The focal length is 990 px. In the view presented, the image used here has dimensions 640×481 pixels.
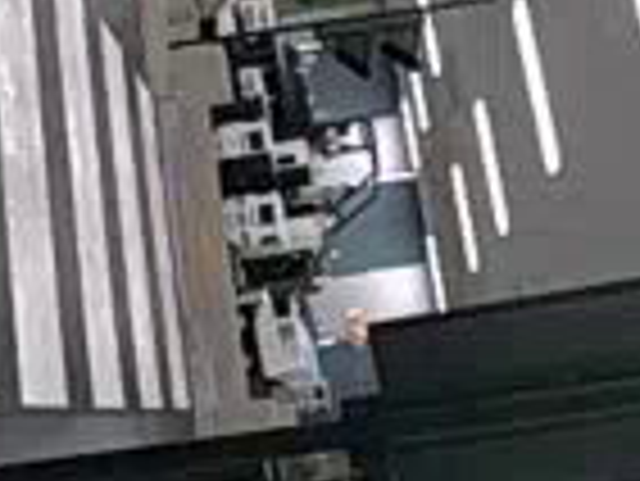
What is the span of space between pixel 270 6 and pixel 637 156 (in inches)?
168.26

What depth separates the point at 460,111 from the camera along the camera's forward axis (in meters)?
8.291

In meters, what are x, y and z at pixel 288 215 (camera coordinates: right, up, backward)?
(-0.312, 0.227, -8.893)

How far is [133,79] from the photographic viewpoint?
20.278 feet

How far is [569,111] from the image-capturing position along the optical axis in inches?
252.64

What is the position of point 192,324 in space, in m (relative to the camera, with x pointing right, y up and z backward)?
(-0.937, -0.607, -7.133)

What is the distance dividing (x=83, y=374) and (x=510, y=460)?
2721 millimetres

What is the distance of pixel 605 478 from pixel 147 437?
12.222 feet

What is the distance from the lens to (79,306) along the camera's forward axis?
4164mm

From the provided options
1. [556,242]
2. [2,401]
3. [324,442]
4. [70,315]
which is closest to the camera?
[324,442]

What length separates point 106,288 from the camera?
15.463 feet

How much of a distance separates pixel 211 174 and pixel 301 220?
1550 mm

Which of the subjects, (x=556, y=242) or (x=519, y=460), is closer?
(x=519, y=460)

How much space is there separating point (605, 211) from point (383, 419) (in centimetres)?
467.7

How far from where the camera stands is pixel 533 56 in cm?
696.2

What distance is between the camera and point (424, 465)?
168.7cm

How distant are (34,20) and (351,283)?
5887 millimetres

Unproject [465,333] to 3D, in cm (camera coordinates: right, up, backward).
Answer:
(23.8, -15.6, -172.7)

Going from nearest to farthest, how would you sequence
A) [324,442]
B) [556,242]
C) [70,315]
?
[324,442], [70,315], [556,242]

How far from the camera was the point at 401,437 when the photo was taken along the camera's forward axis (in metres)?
1.615

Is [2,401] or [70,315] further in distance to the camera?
[70,315]

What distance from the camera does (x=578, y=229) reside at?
262.41 inches
